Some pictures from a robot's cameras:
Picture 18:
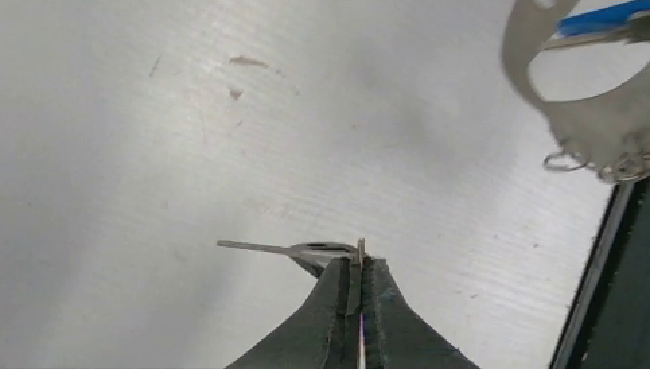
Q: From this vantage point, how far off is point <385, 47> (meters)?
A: 0.298
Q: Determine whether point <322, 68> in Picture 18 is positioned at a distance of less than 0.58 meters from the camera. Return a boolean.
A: true
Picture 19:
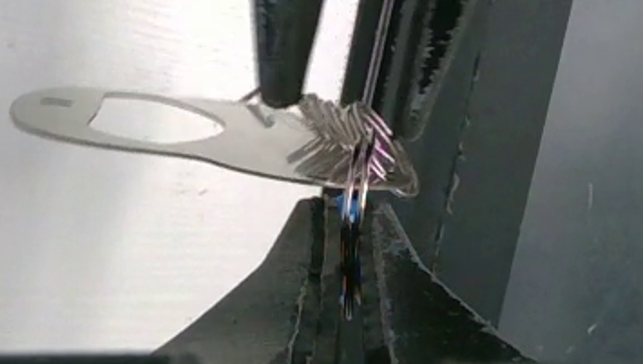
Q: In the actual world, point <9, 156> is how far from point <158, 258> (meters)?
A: 0.090
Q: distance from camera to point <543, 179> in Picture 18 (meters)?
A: 0.334
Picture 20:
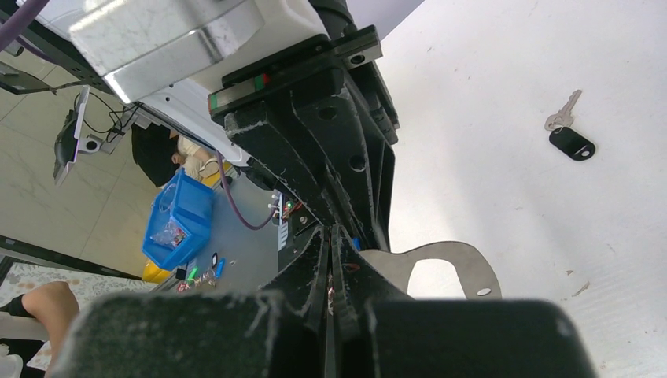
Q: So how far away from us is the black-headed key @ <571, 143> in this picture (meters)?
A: 0.336
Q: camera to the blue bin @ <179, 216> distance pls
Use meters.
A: 0.846
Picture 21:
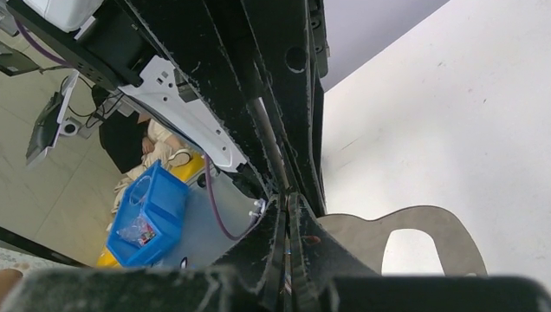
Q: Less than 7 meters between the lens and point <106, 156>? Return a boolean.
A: true
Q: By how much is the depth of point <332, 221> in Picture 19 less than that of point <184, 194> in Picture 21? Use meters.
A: 0.891
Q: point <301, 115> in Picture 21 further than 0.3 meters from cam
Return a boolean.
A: false
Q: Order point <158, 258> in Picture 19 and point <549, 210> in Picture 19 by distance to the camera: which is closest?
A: point <158, 258> in Picture 19
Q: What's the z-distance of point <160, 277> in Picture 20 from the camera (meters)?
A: 2.424
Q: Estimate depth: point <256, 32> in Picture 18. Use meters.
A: 0.277
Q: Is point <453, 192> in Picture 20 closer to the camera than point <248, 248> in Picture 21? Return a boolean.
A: false
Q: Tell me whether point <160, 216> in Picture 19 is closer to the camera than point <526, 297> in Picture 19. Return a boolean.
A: true
